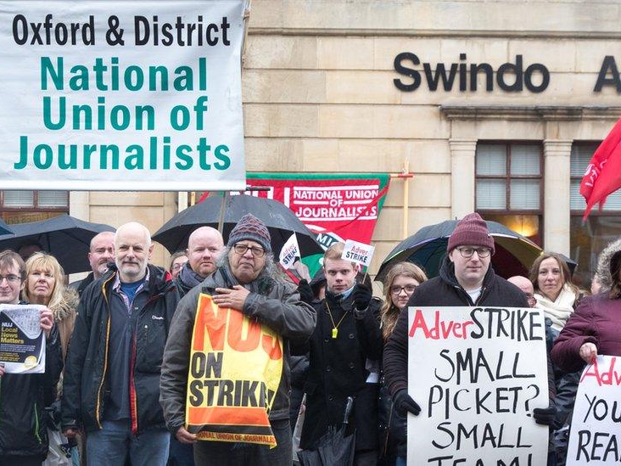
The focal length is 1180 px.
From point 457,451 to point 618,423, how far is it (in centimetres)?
89

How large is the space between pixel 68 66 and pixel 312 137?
8385 mm

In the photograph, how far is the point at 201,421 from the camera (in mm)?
5859

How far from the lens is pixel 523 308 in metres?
6.21

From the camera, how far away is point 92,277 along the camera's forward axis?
8.87 metres

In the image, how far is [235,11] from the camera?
7257 millimetres

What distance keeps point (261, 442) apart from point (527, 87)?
34.8 feet

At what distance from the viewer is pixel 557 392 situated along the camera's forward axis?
703 centimetres

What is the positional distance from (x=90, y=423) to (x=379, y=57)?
9694mm

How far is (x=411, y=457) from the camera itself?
6.13 metres

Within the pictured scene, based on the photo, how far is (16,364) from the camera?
656 centimetres

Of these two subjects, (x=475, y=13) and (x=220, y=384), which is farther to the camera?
(x=475, y=13)

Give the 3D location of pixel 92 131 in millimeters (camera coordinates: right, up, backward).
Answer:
(-1320, 610, -7123)

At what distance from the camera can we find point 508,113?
50.7 ft

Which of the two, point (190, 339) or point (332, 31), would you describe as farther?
point (332, 31)

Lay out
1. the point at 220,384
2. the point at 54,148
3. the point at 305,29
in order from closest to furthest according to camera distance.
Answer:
the point at 220,384, the point at 54,148, the point at 305,29

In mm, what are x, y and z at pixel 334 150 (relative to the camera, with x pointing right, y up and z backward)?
(317, 1078, -15438)

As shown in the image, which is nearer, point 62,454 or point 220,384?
point 220,384

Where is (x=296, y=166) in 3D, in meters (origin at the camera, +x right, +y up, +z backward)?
(-0.18, 0.86, -15.37)

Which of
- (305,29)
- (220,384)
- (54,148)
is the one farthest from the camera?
(305,29)

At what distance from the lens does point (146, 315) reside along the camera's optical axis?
676cm

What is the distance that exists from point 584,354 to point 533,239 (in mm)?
9869

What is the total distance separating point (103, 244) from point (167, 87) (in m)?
1.94
